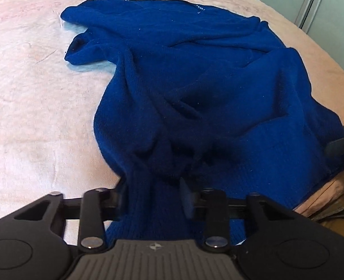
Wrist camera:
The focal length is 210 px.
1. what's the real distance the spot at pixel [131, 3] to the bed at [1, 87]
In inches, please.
roughly 11.8 in
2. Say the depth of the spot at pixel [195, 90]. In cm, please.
roughly 20.8 cm
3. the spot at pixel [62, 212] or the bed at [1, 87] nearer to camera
the spot at pixel [62, 212]
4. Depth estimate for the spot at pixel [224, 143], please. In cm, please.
roughly 16.9 cm
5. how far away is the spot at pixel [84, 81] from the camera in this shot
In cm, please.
roughly 21.4 cm
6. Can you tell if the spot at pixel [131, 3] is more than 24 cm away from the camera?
yep
